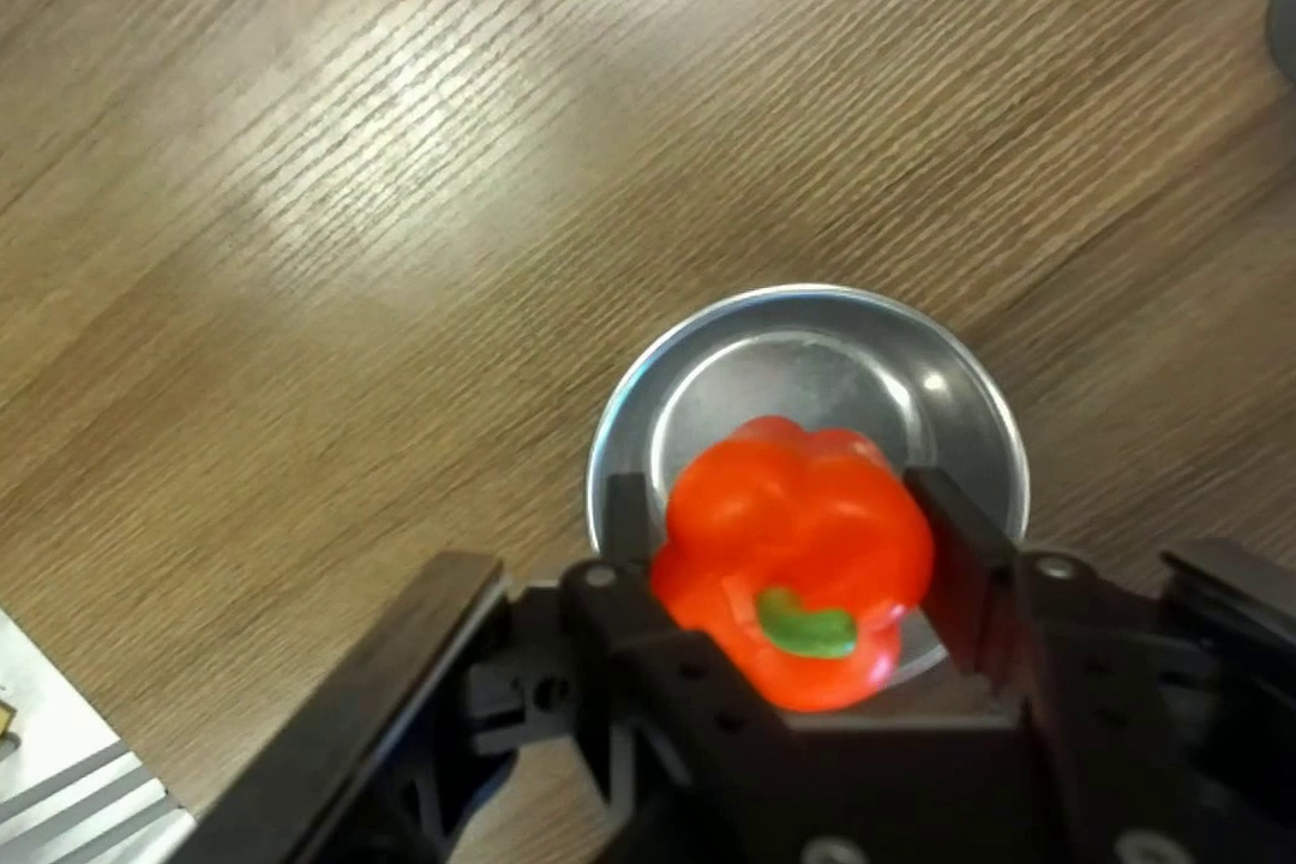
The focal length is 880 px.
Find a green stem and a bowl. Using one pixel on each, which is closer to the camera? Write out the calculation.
Green stem: at (808, 631), depth ≈ 14.0 cm
Bowl: at (808, 366), depth ≈ 28.2 cm
Depths: 14.0 < 28.2
Answer: green stem
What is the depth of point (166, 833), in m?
1.08
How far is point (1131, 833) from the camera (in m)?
0.07
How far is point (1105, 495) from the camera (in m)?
0.28
